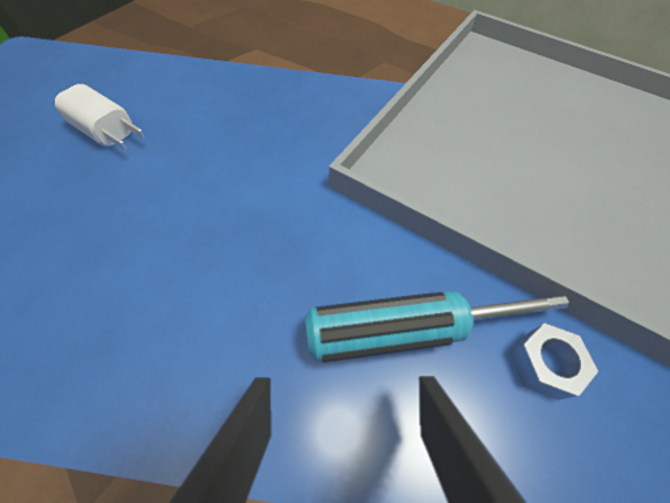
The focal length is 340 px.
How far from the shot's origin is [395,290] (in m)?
0.168

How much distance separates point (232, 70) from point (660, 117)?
31.5 cm

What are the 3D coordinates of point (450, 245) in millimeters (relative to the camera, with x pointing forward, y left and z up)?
(177, -61, 3)

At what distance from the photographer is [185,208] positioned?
188 mm

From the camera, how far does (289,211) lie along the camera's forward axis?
0.190 metres

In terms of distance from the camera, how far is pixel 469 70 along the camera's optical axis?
0.264 metres

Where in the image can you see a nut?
[565, 356]

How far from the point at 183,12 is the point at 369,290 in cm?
30.4

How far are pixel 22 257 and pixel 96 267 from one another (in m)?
0.038

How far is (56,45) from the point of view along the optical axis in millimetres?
263

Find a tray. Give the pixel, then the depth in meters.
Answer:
[533,172], 0.210 meters

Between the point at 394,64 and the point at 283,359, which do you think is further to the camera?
the point at 394,64

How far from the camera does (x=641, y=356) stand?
0.511 ft

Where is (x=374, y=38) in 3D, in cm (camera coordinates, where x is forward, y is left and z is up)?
(28.9, -3.4, 18.2)

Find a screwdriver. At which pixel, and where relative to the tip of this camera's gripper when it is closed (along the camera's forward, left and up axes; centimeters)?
(403, 324), offset (1.6, -2.4, 2.5)

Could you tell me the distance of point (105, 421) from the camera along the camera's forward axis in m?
0.134

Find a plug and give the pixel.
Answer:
[96, 115]

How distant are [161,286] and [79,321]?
3.7 centimetres

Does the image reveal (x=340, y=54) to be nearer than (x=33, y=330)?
No

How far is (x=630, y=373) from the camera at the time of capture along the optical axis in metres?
0.152

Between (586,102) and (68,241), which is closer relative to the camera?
(68,241)
